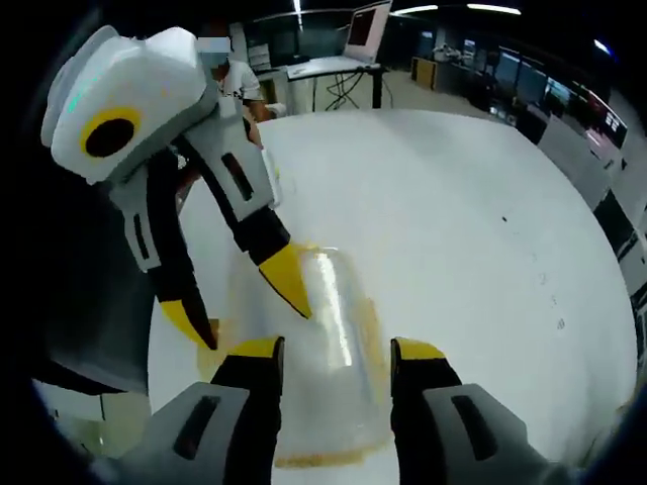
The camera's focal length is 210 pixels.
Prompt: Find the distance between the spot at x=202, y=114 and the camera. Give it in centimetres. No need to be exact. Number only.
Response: 7

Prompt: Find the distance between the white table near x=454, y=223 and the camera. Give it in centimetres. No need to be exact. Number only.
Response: 28

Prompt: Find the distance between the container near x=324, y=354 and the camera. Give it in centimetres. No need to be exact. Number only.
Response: 20

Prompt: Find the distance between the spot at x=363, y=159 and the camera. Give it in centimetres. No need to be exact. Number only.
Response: 39

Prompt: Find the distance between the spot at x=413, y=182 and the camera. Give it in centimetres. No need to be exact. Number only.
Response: 34

